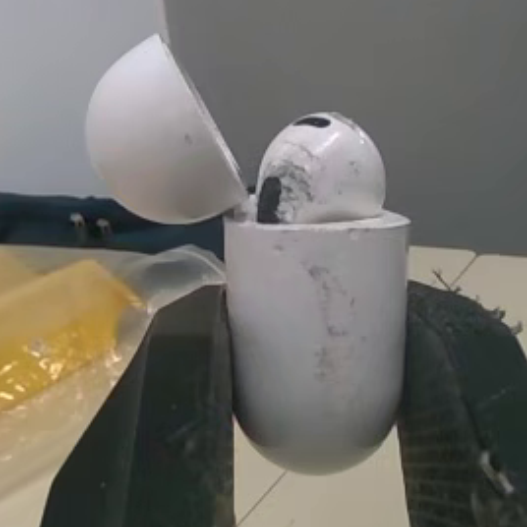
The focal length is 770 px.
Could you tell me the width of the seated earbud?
14 millimeters.
